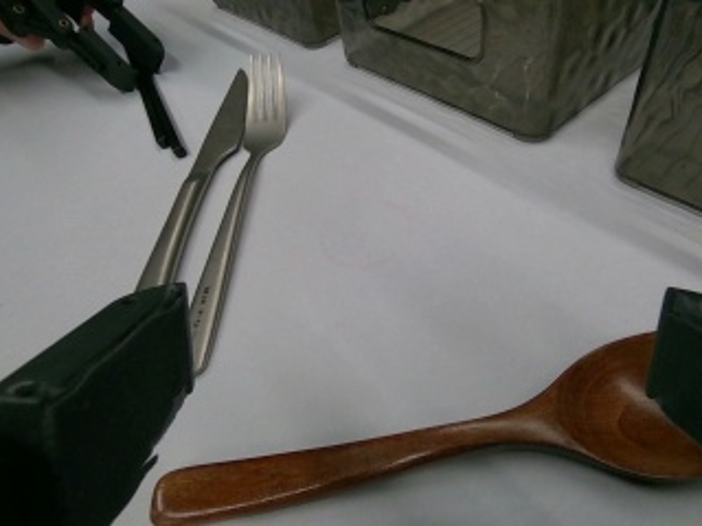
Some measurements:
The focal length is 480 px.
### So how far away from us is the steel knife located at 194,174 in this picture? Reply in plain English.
I'd estimate 9.9 inches.

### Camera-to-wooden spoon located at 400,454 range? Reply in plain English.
5.4 inches from the camera.

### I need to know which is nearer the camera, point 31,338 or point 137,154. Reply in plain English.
point 31,338

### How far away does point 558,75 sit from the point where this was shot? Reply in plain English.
Roughly 8.0 inches.

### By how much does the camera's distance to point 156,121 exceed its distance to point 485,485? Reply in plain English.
Approximately 6.2 inches.

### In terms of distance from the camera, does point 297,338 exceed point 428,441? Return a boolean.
True

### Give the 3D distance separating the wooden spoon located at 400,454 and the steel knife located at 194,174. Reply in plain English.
Close to 7.1 inches.

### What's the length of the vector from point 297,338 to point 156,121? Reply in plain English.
~7.4 inches

